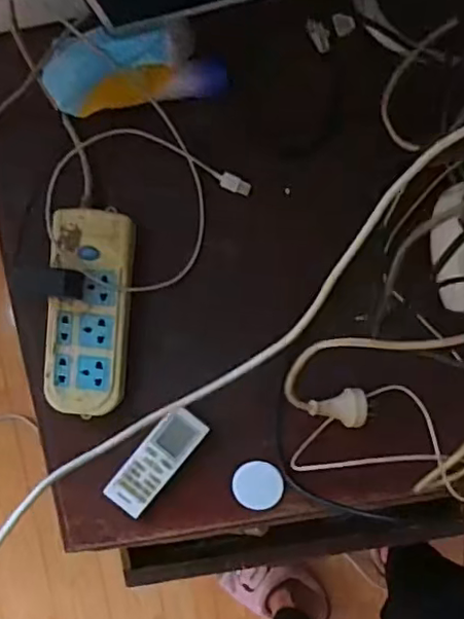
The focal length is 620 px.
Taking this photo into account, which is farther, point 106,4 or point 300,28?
point 300,28

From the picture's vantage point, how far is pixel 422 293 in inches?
23.47

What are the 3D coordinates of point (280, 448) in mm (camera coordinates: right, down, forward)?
(50, 145, 630)

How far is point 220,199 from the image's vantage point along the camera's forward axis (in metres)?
0.64

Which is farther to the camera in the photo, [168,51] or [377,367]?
[377,367]

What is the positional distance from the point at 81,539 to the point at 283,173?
17.22 inches

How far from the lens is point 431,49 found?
603 mm

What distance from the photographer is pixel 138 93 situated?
0.61 meters

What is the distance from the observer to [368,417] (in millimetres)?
598

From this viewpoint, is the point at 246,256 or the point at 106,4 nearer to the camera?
the point at 106,4

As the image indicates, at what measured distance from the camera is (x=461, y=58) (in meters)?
0.59

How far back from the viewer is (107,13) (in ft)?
1.87

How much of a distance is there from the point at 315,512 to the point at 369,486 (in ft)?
0.22

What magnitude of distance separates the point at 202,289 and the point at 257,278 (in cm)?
5.8

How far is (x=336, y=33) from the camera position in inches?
25.22

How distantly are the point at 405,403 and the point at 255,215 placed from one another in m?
0.24

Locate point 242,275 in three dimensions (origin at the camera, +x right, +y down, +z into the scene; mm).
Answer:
(11, -33, 642)

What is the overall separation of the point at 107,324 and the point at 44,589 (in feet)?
2.55

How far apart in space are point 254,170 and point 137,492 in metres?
0.35

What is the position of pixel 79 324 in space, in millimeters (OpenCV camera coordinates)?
(-150, 16, 618)

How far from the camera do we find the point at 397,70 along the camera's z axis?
617 mm
